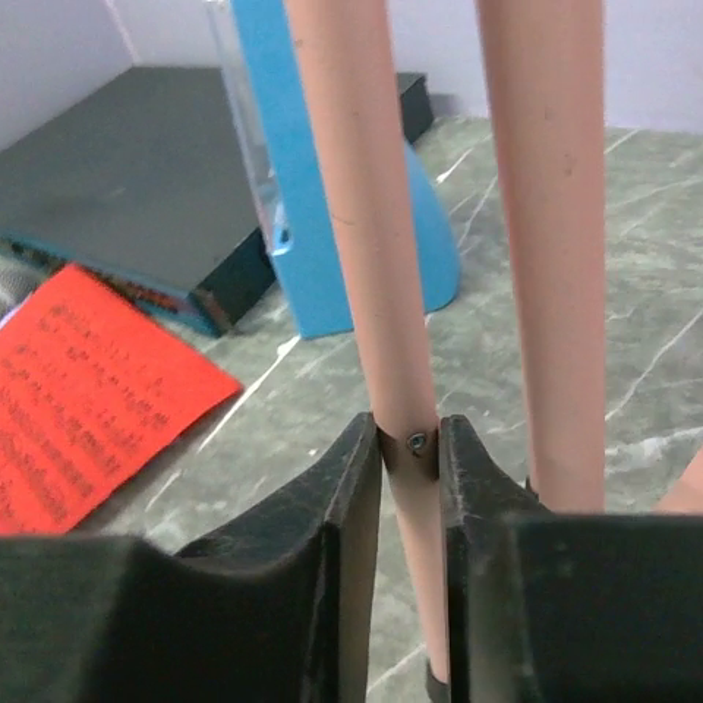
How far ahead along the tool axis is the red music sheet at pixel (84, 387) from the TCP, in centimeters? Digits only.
17.7
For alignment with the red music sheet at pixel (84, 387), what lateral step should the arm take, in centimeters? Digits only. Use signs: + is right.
-23.9
